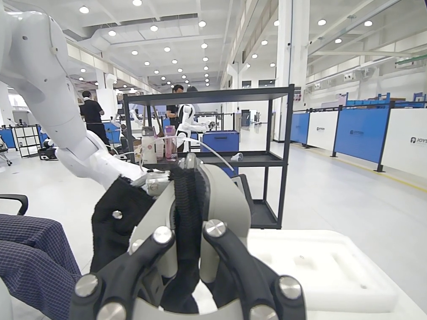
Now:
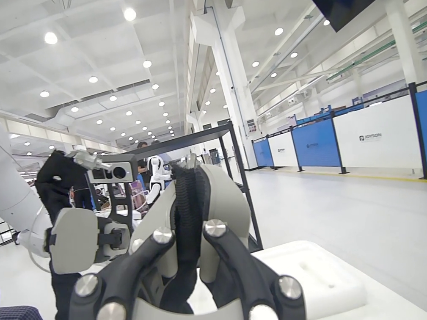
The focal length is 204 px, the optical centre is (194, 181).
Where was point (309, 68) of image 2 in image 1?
[380, 44]
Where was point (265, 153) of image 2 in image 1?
[301, 128]
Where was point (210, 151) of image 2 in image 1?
[242, 111]
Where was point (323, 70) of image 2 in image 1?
[395, 50]
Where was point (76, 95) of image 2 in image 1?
[116, 17]
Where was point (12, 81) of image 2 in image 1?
out of view
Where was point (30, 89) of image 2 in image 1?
[70, 1]
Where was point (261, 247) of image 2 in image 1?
[279, 226]
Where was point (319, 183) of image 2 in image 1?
[349, 173]
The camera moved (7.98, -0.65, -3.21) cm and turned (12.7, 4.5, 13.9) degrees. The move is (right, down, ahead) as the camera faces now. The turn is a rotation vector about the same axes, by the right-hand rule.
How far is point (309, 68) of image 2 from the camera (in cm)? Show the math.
In image 1: (380, 44)
Lens distortion: too large to triangulate
Depth by eye ≈ 523.6 cm
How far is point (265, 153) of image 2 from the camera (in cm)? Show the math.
In image 1: (301, 128)
Lens distortion: small
Corrected for the turn = (301, 128) rotated by (-12.7, -4.5, -13.9) degrees = (268, 155)
Shift in x = 268 - 265 = 3 px, too small to triangulate
Depth by eye ≈ 525.1 cm
